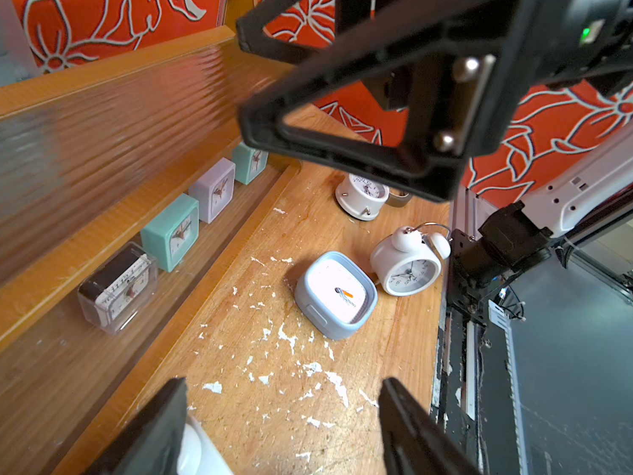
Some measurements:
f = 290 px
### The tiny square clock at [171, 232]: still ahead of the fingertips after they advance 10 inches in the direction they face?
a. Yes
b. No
b

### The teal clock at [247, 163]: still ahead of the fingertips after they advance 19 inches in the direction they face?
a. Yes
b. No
b

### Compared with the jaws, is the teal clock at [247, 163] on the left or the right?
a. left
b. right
a

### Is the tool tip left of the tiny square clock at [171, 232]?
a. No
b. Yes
a

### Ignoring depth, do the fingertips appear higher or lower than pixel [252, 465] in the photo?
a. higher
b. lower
a

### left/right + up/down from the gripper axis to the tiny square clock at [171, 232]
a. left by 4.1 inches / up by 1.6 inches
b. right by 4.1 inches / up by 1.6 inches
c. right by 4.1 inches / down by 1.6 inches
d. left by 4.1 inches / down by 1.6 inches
d

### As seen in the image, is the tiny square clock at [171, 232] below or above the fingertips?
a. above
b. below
a

